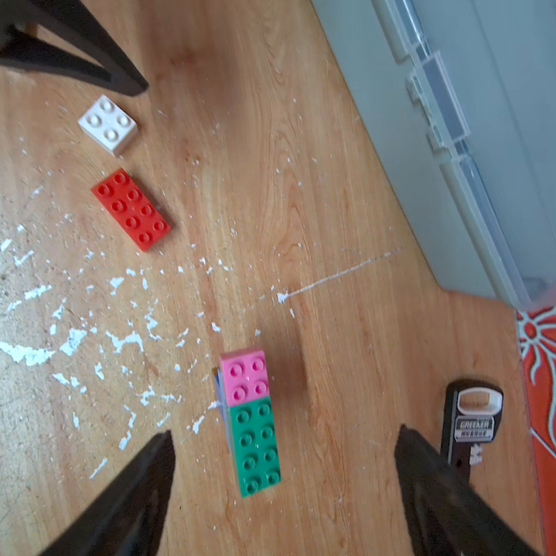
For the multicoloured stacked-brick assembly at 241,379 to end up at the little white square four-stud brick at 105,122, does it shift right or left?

left

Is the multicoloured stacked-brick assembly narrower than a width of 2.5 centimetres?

no

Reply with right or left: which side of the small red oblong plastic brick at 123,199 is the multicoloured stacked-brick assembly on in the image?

right

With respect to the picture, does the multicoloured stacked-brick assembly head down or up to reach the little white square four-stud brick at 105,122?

up

